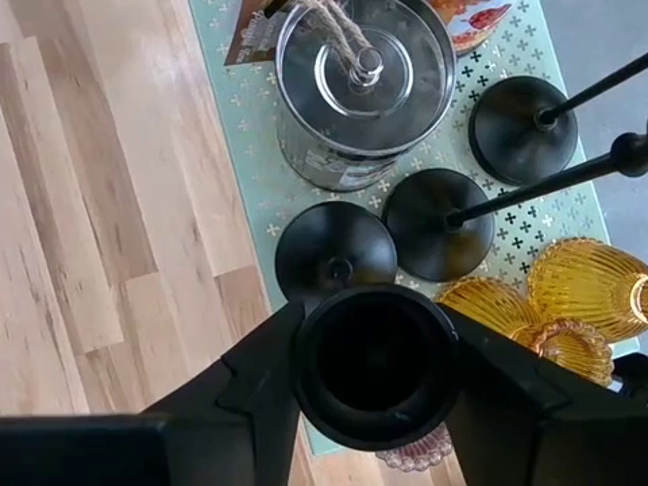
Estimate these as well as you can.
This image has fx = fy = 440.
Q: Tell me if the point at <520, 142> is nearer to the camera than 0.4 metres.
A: Yes
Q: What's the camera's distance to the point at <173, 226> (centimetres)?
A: Approx. 38.8 centimetres
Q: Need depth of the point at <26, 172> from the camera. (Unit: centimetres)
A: Approx. 38.1 centimetres
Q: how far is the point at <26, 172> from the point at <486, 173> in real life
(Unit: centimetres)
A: Approx. 37.7 centimetres
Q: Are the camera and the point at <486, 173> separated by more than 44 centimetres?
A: No
